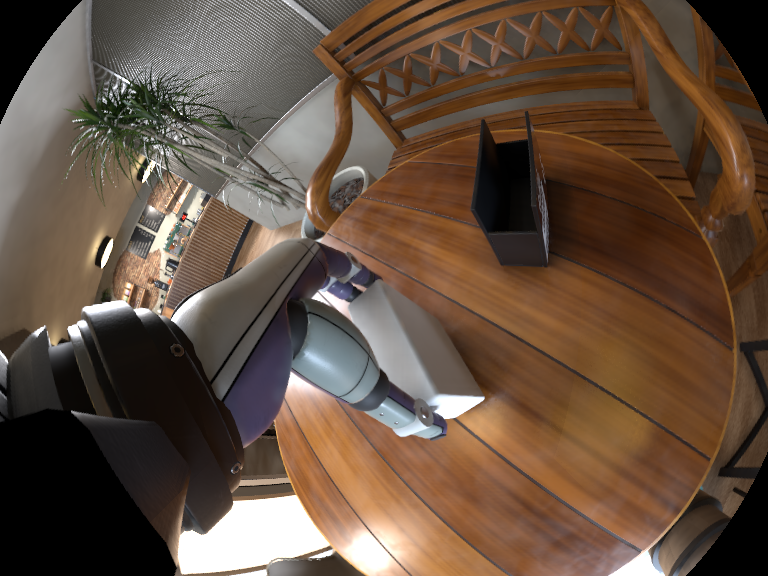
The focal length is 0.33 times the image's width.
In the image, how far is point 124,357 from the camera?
0.026m

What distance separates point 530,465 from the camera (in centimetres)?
15.6

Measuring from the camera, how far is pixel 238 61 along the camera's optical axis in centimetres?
74.5

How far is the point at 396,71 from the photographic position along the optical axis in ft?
2.324

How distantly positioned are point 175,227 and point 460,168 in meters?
6.261

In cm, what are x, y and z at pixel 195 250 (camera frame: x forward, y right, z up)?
(315.9, -296.7, 59.0)

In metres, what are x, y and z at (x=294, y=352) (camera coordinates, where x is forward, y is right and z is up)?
(0.078, -0.030, -0.022)

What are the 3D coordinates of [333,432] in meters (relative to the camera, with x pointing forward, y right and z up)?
(0.301, -0.069, -0.198)

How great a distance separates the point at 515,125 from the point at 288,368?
0.967 meters

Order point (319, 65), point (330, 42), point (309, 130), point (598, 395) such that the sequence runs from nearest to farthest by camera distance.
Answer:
point (598, 395), point (330, 42), point (319, 65), point (309, 130)

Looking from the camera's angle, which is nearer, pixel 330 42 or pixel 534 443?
pixel 534 443

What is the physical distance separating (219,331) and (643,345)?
10.99 inches

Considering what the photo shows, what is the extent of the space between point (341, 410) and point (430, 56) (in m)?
1.140

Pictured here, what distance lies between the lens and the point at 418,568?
0.152 metres

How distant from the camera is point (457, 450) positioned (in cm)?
20.3

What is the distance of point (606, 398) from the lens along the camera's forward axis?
0.455ft

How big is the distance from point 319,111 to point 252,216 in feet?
6.768

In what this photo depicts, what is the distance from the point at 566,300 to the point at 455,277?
0.418 ft

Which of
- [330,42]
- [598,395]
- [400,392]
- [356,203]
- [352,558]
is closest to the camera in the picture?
[400,392]

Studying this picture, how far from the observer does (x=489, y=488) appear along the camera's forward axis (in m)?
0.167

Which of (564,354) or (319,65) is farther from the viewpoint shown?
(319,65)

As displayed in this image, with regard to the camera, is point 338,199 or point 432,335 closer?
point 432,335

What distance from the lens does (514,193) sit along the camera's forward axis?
26.3cm
